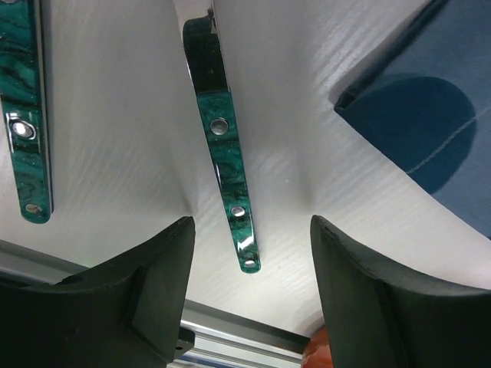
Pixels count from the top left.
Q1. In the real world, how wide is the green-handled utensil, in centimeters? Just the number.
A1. 1.2

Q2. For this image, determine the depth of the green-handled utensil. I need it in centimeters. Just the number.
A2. 12.1

